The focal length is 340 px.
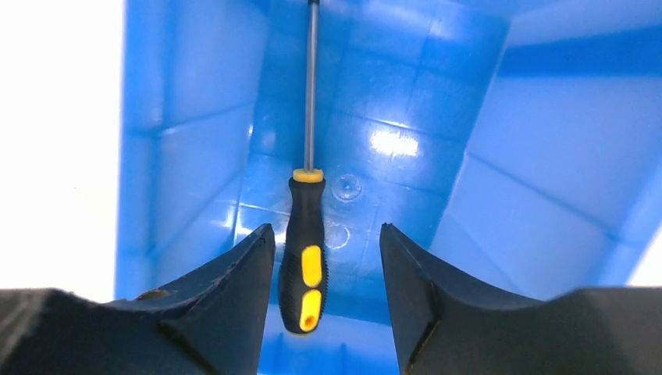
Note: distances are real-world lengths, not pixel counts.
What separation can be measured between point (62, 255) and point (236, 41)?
0.636 ft

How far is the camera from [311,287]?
0.196m

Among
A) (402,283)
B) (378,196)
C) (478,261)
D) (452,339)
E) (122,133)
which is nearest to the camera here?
(452,339)

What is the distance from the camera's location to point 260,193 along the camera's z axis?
210mm

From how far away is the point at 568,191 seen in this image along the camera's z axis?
4.88 inches

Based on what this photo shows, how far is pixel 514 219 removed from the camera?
15.1 cm

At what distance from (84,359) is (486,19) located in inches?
8.42

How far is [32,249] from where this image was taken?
0.222 meters

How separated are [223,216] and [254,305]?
8.4cm

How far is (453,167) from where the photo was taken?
0.207m

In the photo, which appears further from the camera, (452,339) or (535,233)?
(535,233)

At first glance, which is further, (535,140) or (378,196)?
(378,196)

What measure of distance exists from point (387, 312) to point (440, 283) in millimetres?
171

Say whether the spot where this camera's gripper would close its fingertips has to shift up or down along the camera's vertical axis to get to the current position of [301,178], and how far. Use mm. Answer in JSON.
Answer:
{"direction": "up", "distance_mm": 25}

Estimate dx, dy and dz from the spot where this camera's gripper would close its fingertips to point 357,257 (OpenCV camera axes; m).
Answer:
(0.018, 0.027, 0.076)

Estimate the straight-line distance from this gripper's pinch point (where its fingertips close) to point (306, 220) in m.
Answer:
0.046

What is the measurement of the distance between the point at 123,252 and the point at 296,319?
0.409ft

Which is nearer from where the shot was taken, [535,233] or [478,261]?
[535,233]

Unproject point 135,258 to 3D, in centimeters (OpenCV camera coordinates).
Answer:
(-5.8, 2.0, 9.9)

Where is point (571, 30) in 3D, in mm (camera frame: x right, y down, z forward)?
(99, -66, 138)

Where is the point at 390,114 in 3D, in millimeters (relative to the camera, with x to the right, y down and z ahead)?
(35, -44, 197)

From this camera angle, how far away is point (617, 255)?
0.336 feet

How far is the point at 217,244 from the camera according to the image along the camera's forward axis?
0.182 meters

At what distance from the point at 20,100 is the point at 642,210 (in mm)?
293

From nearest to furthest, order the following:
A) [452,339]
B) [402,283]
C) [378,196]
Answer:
[452,339] < [402,283] < [378,196]

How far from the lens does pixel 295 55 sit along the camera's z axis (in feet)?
0.610

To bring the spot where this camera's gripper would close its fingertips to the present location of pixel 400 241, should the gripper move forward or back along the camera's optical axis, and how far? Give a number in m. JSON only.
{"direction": "back", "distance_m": 0.030}
